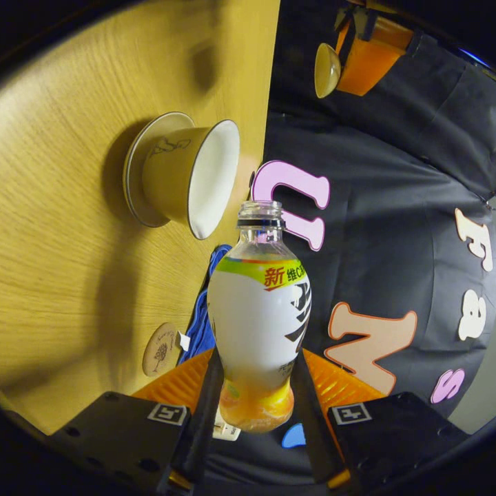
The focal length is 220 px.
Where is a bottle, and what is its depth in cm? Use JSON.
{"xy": [257, 286], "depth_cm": 10.7}
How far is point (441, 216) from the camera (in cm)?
76.9
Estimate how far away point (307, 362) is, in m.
0.13
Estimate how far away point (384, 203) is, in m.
0.80
